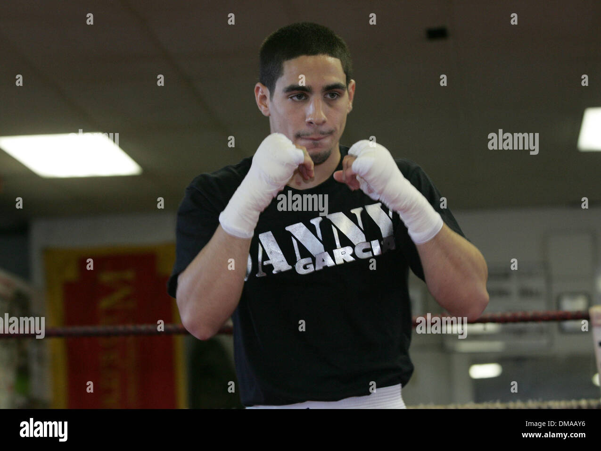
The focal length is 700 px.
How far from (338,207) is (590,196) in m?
4.70

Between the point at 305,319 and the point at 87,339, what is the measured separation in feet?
14.9

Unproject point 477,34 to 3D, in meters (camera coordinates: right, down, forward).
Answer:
(0.80, -0.86, 3.14)

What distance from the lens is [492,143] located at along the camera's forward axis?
425cm

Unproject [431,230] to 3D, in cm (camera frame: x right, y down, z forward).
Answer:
(23, 1, 122)

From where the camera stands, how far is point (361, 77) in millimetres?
3509

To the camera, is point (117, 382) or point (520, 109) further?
point (117, 382)

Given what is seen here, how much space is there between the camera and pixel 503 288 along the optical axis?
5499 mm

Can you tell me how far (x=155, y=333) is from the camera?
75.2 inches

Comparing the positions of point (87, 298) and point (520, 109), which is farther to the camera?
point (87, 298)

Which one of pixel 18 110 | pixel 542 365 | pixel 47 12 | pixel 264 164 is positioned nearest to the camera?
pixel 264 164

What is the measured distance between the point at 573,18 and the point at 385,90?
100cm

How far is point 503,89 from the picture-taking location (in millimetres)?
3632

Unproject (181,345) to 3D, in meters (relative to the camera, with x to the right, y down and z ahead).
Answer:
(-0.91, 0.92, 5.32)

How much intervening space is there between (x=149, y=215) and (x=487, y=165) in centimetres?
281

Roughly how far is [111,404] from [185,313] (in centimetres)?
432

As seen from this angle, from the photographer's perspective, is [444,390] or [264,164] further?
[444,390]

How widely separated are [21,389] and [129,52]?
9.76 feet

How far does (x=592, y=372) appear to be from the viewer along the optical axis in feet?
17.0

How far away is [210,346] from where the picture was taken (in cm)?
515

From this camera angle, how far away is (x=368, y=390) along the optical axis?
46.5 inches

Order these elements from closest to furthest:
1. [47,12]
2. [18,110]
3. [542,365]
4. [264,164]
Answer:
[264,164] → [47,12] → [18,110] → [542,365]

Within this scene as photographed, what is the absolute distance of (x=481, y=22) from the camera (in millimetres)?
3050
